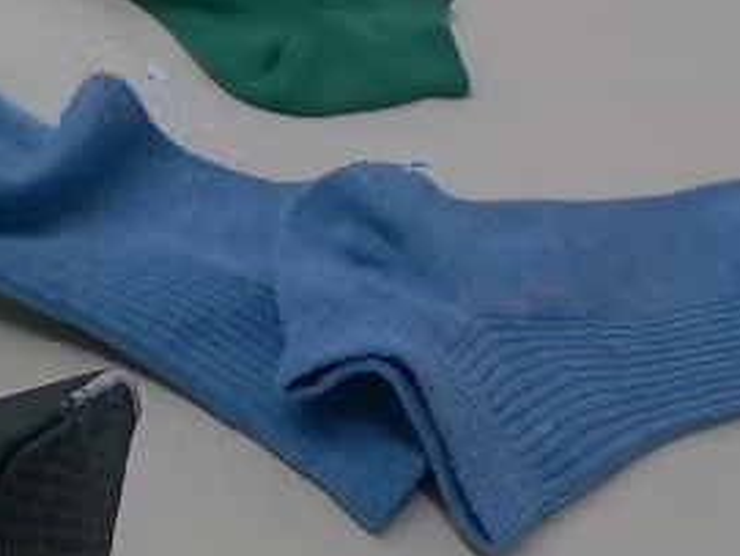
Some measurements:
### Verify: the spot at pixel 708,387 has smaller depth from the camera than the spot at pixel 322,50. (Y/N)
Y.

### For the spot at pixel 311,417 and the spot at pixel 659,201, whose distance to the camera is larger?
The spot at pixel 659,201.

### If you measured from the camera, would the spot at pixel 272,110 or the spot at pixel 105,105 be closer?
The spot at pixel 105,105.

